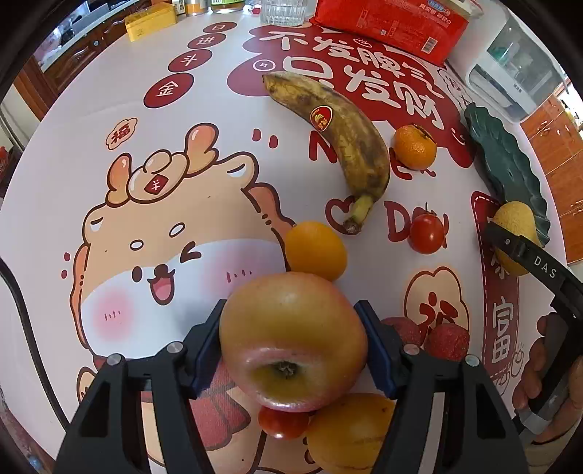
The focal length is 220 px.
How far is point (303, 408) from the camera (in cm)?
7.2
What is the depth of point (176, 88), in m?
0.17
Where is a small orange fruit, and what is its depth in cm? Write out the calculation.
Location: (314, 249)
Edge pixels: (284, 240), (347, 257)
Apparent span = sqrt((347 - 284)^2 + (257 - 240)^2) = 65 px
True span ≈ 3.5 cm
Distance = focal length * true span / apparent span = 220 * 3.5 / 65 = 11.8 cm
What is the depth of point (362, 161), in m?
0.13
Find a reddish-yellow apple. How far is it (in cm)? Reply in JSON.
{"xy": [294, 344], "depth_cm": 6.7}
